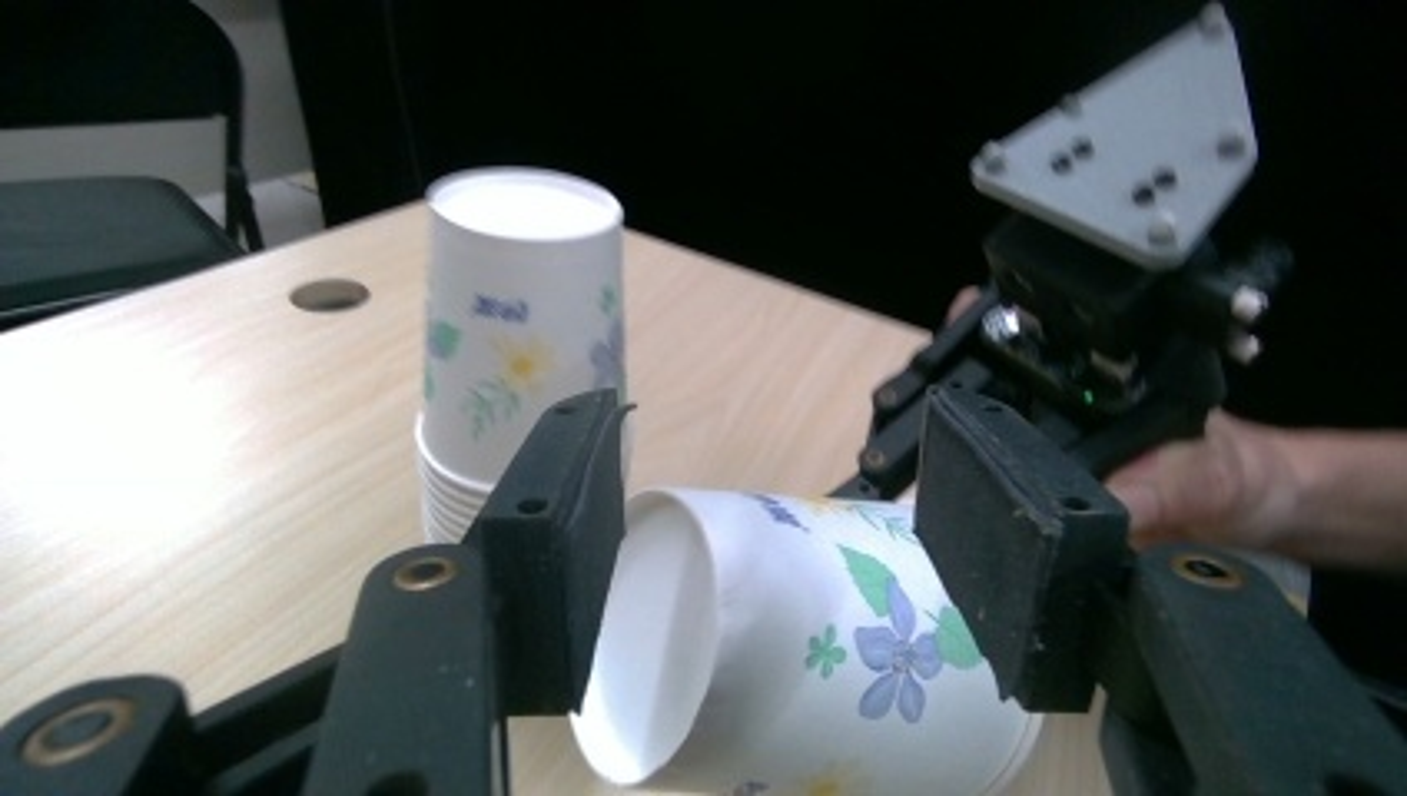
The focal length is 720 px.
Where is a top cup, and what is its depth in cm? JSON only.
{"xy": [525, 300], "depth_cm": 19.1}
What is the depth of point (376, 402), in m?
0.403
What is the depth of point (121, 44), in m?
0.814
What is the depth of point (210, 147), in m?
1.553
